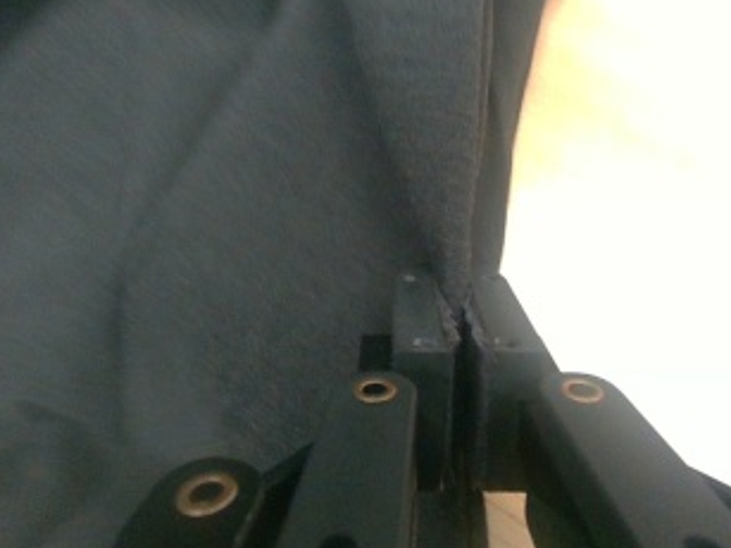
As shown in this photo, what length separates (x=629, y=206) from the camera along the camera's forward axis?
0.472 ft

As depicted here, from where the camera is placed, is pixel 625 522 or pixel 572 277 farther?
pixel 572 277

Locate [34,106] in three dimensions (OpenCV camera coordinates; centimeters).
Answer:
(-11.2, -5.7, 18.2)

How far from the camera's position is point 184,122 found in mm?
168

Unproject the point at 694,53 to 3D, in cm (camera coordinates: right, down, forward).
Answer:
(10.1, -6.8, 15.2)

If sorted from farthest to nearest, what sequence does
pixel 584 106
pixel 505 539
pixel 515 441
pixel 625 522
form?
pixel 584 106 > pixel 505 539 > pixel 515 441 > pixel 625 522

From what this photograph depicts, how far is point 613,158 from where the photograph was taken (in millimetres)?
149

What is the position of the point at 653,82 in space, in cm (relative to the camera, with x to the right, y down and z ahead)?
(8.8, -5.9, 15.3)

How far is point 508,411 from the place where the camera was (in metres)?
0.08

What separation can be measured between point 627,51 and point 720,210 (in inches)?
2.30

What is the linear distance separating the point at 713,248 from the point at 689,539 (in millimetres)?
116

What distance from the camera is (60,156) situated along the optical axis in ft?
0.58

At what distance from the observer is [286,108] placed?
15.2 centimetres

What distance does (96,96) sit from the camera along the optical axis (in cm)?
17.8

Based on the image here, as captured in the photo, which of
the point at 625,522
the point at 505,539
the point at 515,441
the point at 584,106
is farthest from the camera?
the point at 584,106

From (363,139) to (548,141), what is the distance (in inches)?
2.31

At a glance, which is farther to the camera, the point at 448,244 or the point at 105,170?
the point at 105,170

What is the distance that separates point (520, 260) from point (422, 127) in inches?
2.27

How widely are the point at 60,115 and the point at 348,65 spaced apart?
102 mm

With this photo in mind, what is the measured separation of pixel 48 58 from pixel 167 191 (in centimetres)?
7.4

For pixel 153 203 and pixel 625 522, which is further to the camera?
pixel 153 203

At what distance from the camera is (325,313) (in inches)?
5.12

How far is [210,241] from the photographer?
0.15 metres
